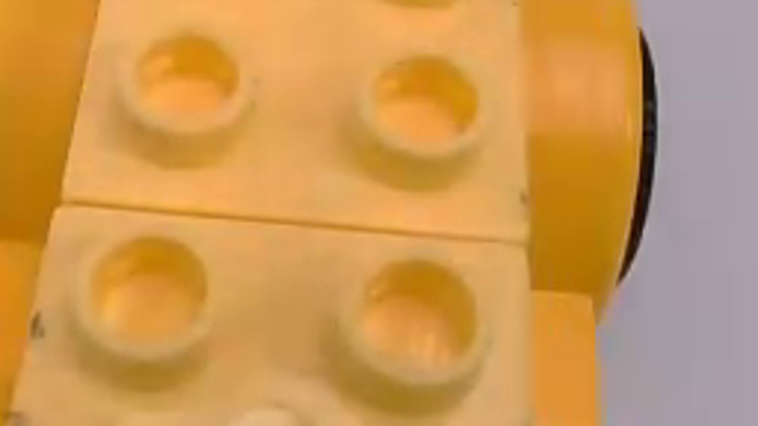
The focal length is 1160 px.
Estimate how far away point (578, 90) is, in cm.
9.3
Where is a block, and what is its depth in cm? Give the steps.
Location: (306, 42)
Edge pixels: (99, 13), (518, 50)
Span in the image = sqrt((518 - 99)**2 + (50 - 13)**2) = 421 px
Actual span ~ 3.1 cm
Distance = focal length * actual span / span in the image = 1160 * 3.1 / 421 = 8.5 cm
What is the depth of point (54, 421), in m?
0.069
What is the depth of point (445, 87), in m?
0.082
